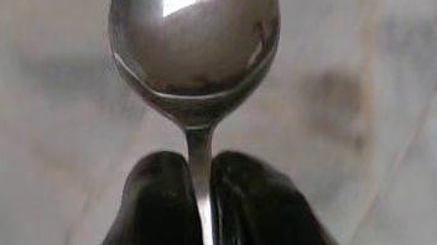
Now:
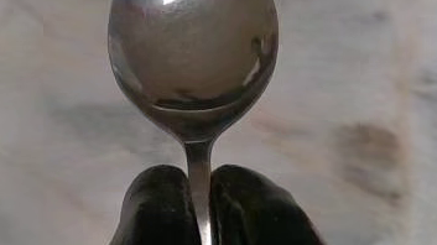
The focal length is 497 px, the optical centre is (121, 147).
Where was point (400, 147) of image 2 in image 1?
[364, 94]
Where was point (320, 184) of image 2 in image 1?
[286, 132]
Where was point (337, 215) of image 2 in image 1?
[303, 162]
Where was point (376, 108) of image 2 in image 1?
[341, 56]
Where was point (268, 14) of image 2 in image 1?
on the gripper
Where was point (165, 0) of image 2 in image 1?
moved
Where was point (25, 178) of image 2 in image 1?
out of view
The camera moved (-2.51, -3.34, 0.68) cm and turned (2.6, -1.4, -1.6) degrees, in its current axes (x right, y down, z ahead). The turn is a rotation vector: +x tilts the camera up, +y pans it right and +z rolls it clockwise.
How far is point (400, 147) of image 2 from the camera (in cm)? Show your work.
Same point in image 1: (364, 94)
Lens distortion: small
Corrected for the turn = (364, 94) rotated by (-2.6, 1.4, 1.6) degrees = (379, 123)
Shift in y = 123 - 147 = -24 px
Pixels from centre = 123 - 147 = -24 px
Depth = (focal length * move down - pixels from centre * move ahead) / shift = (497 * (-3.34) - (-24) * 0.68) / (-24) = (-1659.98 - (-16.32)) / (-24) = -1643.66 / (-24) = 68.5 cm
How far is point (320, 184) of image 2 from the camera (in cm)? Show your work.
Same point in image 1: (286, 132)
Lens distortion: small
Corrected for the turn = (286, 132) rotated by (-2.6, 1.4, 1.6) degrees = (300, 159)
Shift in y = 159 - 184 = -25 px
Pixels from centre = 159 - 147 = 12 px
Depth = (focal length * move down - pixels from centre * move ahead) / shift = (497 * (-3.34) - 12 * 0.68) / (-25) = (-1659.98 - 8.16) / (-25) = -1668.14 / (-25) = 66.7 cm
